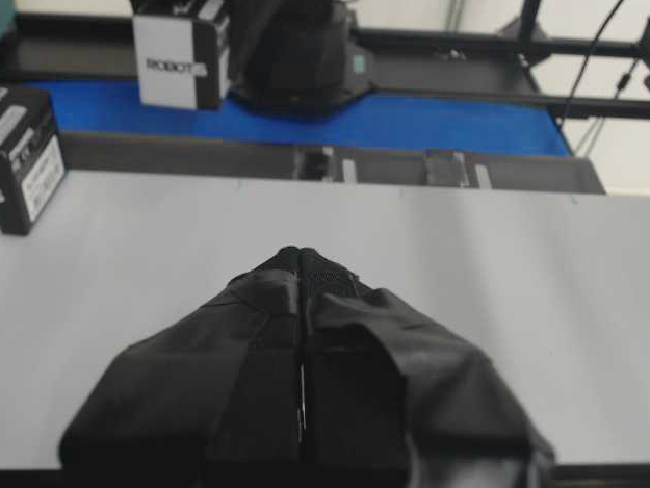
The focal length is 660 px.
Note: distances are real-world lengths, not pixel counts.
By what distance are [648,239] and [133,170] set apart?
40.1 centimetres

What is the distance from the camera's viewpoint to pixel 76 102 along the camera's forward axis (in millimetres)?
733

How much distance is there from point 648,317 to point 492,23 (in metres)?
1.46

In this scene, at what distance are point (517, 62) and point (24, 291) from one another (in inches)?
30.31

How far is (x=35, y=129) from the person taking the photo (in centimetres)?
34.6

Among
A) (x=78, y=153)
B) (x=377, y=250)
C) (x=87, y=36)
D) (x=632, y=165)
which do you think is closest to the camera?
(x=377, y=250)

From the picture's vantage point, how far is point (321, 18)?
722 mm

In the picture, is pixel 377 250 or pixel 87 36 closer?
pixel 377 250

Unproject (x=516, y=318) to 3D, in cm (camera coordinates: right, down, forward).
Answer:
(9.7, 3.8, 33.9)

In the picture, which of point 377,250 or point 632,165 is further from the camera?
point 632,165

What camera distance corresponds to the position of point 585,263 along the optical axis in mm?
376

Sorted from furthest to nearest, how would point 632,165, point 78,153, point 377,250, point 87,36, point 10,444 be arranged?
point 632,165 → point 87,36 → point 78,153 → point 377,250 → point 10,444

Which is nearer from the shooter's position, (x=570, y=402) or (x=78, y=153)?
(x=570, y=402)

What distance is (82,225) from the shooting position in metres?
0.37

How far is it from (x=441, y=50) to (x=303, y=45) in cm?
28.4

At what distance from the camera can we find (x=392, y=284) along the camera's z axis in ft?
1.15

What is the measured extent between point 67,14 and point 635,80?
87.1 cm

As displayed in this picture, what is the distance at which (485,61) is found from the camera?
910 millimetres

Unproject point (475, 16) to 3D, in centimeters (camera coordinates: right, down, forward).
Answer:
(37.5, -56.7, 165.1)

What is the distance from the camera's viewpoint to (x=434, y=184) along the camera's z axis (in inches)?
19.72

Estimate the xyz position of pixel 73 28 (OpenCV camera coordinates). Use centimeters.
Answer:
(-32.8, -28.1, 85.2)

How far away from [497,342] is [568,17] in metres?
1.52

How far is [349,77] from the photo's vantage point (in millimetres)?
801
